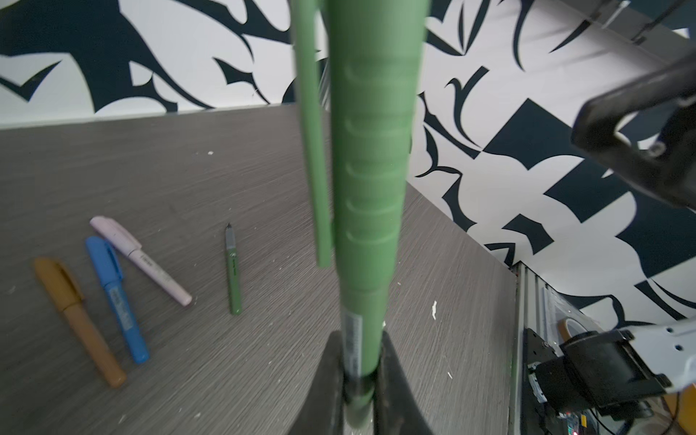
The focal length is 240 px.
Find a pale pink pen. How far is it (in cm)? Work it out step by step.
Location: (107, 227)
Edge pixels: (95, 216), (191, 301)
Size in pixels = √((191 − 95)² + (301 − 216)²) = 128 px
Real size ≈ 14.2 cm
Distance from the camera = focal length × real size ÷ size in pixels = 240 × 14.2 ÷ 128 = 26.6 cm
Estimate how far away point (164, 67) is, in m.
0.423
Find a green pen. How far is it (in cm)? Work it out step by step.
Location: (230, 248)
Edge pixels: (230, 224), (236, 314)
Size in pixels = √((236 − 230)² + (314 − 224)²) = 90 px
Real size ≈ 12.2 cm
Distance from the camera = focal length × real size ÷ size in pixels = 240 × 12.2 ÷ 90 = 32.5 cm
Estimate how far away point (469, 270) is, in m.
0.541
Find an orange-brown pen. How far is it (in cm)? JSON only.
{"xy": [66, 289], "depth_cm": 22.5}
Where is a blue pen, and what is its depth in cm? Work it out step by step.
Location: (100, 249)
Edge pixels: (95, 236), (144, 361)
Size in pixels = √((144 − 95)² + (361 − 236)²) = 134 px
Real size ≈ 14.0 cm
Distance from the camera = focal length × real size ÷ size in pixels = 240 × 14.0 ÷ 134 = 25.1 cm
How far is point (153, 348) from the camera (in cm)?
23.1
